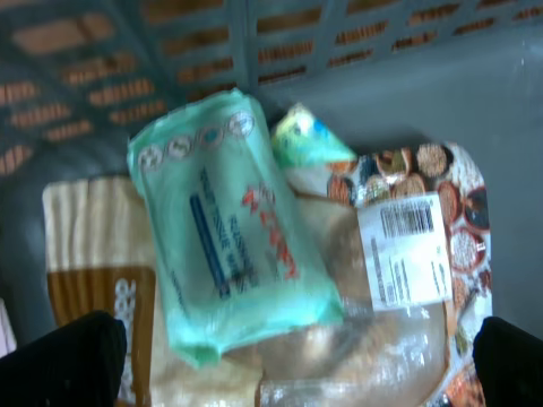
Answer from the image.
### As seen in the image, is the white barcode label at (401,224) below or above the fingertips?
above

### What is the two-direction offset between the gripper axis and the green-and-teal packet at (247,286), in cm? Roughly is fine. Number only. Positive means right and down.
-2, +2

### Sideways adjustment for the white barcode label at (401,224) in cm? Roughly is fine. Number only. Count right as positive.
+5

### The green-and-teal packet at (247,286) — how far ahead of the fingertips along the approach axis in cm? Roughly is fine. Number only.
5

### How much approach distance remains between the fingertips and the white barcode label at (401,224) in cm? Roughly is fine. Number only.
8

